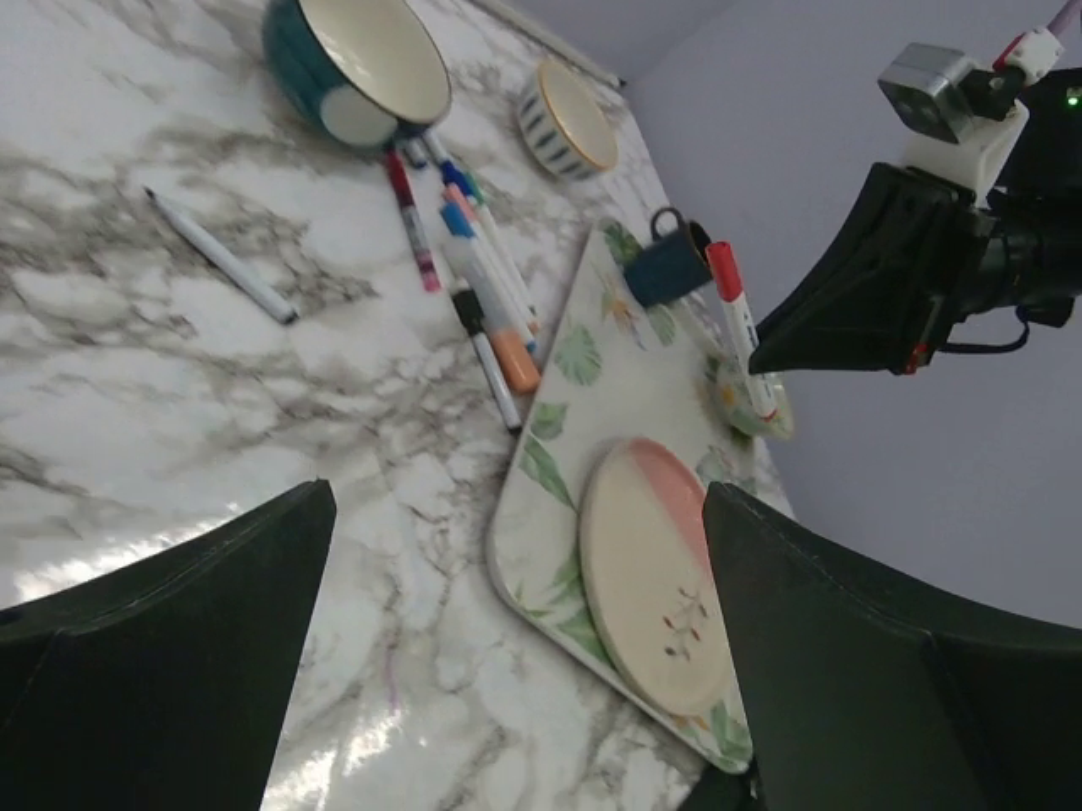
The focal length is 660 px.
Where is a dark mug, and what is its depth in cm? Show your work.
Pixel: (670, 269)
Opposite edges: (643, 248), (705, 282)
Size in pixels = √((705 − 643)² + (282 − 248)²) = 71 px
Physical size ≈ 7.1 cm
Depth = focal length × physical size ÷ size in pixels = 660 × 7.1 ÷ 71 = 66.0 cm
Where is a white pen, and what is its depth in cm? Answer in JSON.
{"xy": [186, 227], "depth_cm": 31.2}
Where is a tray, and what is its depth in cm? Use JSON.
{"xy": [626, 375], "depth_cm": 59.3}
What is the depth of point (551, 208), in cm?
61.6
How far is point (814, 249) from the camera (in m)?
0.821
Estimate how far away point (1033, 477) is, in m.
0.712
